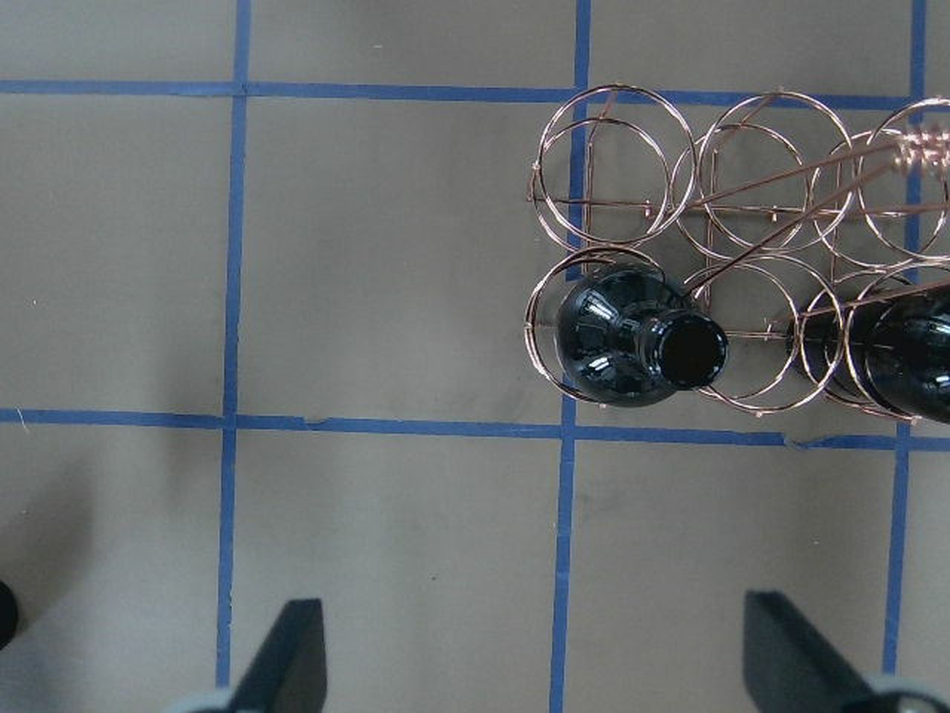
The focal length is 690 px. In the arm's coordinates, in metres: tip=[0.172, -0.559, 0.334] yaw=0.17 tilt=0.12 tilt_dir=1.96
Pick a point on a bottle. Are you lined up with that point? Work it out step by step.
Bottle: at (639, 342)
Where the gripper would land: (510, 451)
Gap right in the image ≈ 0.047 m
Gap up in the image ≈ 0.066 m
Image right, in the arm's axes = (cos(yaw), sin(yaw)) = (cos(0.17), sin(0.17)) = (0.986, 0.169)
Image up, in the arm's axes = (-sin(yaw), cos(yaw)) = (-0.169, 0.986)
Move = gap right · image right + gap up · image up = 0.047 · (0.986, 0.169) + 0.066 · (-0.169, 0.986) = (0.035, 0.073) m
Goal = tip + move = (0.172, -0.559) + (0.035, 0.073) = (0.207, -0.486) m
Length of the move = √(0.035² + 0.073²) = 0.081 m
Lined up (within 0.02 m)? 0.081 ≥ 0.02, so no
